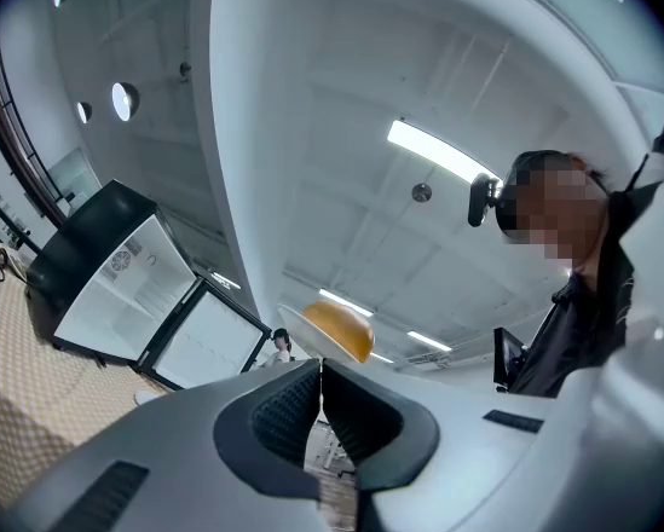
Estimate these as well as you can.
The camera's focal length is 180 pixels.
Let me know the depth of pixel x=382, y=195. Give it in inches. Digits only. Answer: 108.5
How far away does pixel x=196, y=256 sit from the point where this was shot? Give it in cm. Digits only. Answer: 478.5
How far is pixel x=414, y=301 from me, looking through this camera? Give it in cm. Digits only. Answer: 436.8
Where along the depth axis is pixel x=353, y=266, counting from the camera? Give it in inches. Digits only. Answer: 165.3
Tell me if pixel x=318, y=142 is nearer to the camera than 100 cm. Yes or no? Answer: No.
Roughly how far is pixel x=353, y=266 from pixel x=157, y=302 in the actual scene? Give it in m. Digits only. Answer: 3.840
